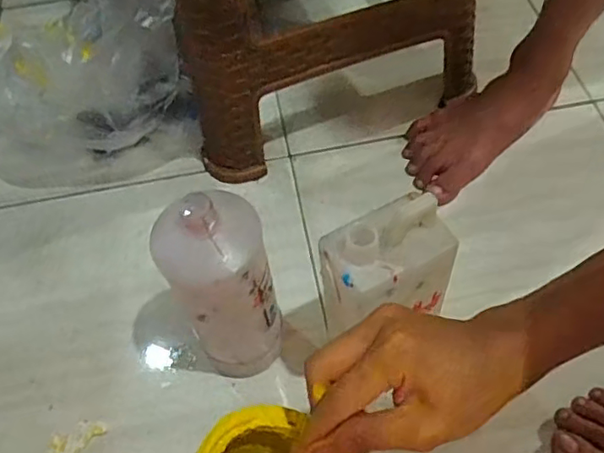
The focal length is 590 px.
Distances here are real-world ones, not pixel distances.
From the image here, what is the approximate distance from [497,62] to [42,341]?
0.67m

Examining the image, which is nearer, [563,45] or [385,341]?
[385,341]

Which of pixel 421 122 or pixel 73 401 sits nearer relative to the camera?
pixel 73 401

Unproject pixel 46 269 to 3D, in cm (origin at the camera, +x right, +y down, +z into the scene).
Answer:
(-28.8, 4.8, 67.7)

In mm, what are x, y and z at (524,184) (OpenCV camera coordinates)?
(256, -48, 672)

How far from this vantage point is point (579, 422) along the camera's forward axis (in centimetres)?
51.9

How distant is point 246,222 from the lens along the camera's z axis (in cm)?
45.0

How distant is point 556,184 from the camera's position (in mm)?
679

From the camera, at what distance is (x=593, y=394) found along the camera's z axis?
0.53 metres

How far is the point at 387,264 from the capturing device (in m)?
0.43

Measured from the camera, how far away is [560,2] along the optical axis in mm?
617

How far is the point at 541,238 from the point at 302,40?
33.6cm

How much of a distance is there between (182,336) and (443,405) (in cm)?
36.0

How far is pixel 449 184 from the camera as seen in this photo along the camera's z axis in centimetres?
68.3

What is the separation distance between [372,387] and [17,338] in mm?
466

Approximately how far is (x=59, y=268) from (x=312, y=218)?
0.29m

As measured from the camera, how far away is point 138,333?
60.8 centimetres

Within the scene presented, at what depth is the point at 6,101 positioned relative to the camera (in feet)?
2.18

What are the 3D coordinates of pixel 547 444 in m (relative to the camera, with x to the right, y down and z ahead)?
(0.224, 0.198, 0.531)

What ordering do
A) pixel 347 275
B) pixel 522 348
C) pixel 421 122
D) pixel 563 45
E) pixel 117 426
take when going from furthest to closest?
pixel 421 122 → pixel 563 45 → pixel 117 426 → pixel 347 275 → pixel 522 348

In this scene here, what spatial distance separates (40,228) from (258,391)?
0.33m

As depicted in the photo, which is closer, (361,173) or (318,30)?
(318,30)

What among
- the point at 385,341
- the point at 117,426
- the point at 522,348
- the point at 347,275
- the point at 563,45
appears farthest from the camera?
the point at 563,45
